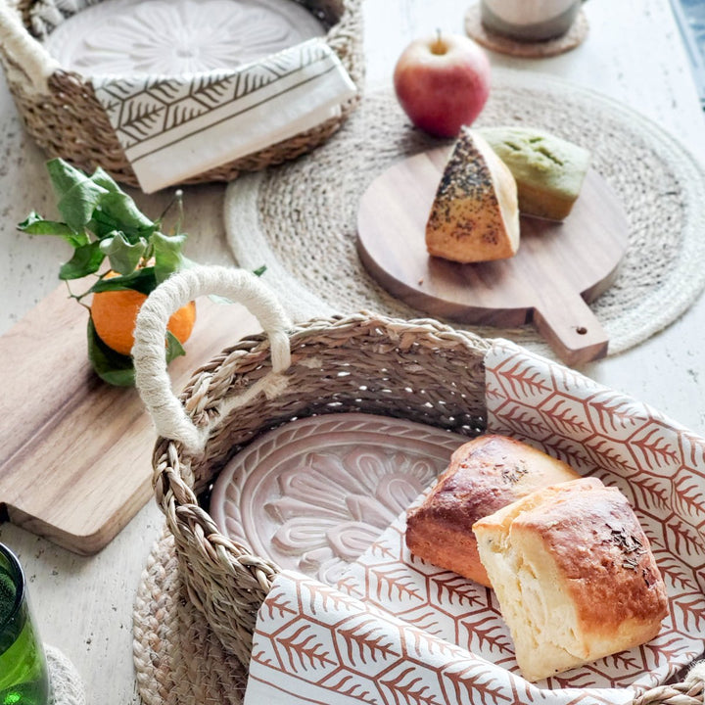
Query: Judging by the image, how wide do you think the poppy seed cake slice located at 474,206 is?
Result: Roughly 59mm.
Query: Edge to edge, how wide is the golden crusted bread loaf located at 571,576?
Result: Looks like 92mm.
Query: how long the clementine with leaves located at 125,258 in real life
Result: I make the clementine with leaves located at 125,258 about 144mm.
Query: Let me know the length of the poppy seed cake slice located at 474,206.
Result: Looks like 89mm.
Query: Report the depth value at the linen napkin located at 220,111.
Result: I'd estimate 1089mm.
